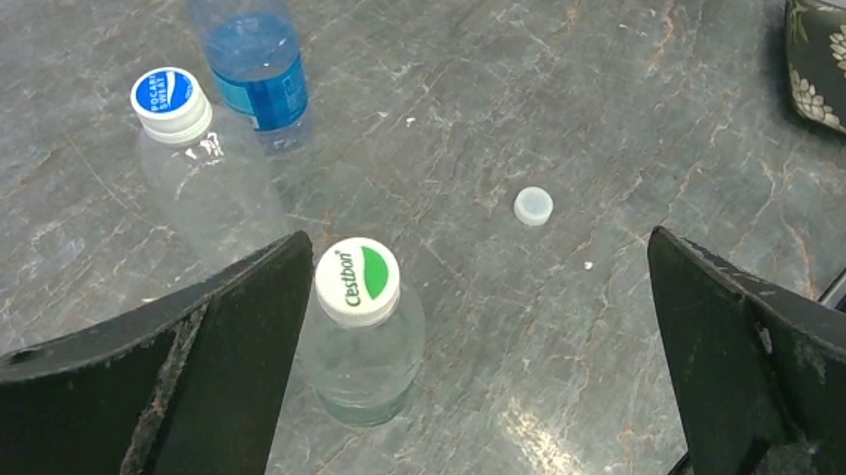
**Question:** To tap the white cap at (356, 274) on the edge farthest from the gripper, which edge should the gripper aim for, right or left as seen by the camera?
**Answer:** Left

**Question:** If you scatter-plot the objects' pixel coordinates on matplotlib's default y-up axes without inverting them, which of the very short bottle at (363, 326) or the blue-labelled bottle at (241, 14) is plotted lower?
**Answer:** The blue-labelled bottle

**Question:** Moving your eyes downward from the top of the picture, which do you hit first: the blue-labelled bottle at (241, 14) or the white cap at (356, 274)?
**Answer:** The blue-labelled bottle

